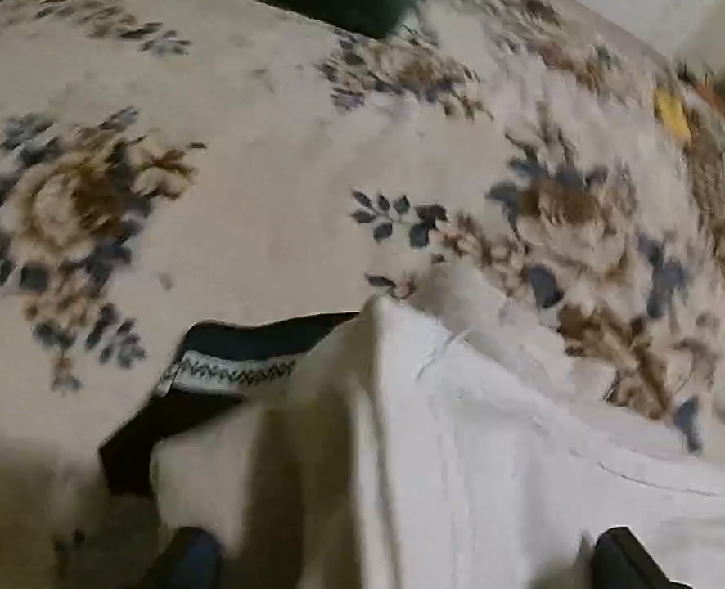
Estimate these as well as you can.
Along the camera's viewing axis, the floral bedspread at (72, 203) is 11.6 in out.
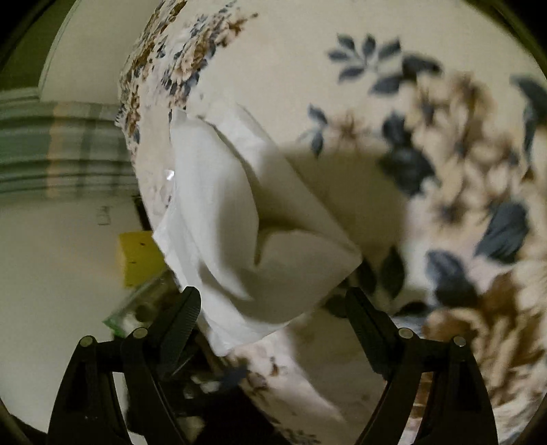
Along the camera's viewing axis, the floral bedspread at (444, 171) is 3.0 in out.
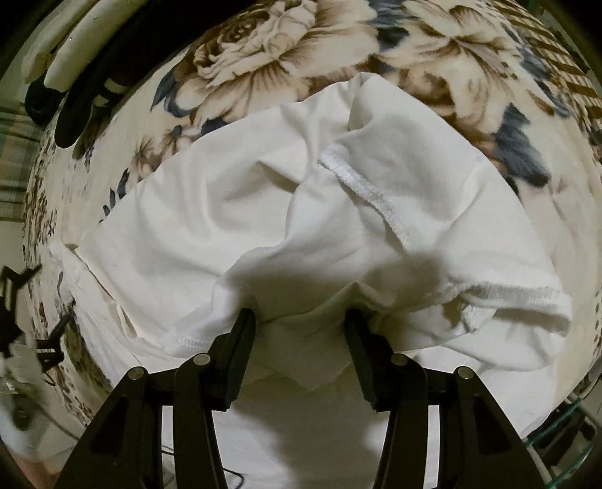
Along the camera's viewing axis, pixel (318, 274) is 3.8 in out.
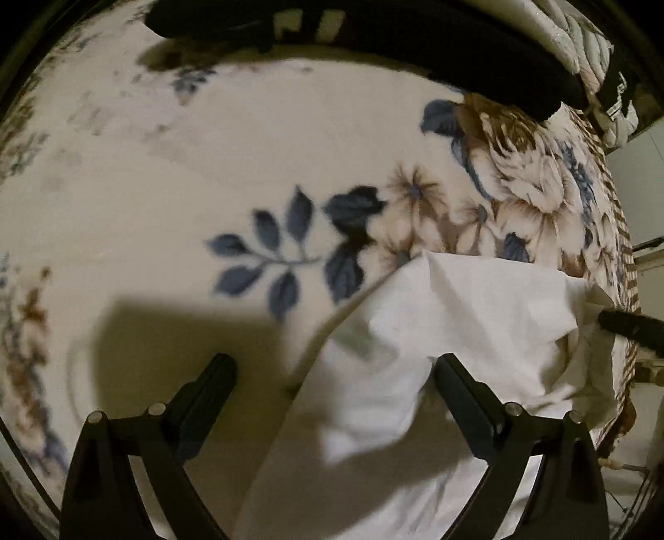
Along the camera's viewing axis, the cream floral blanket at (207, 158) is 4.3 in out.
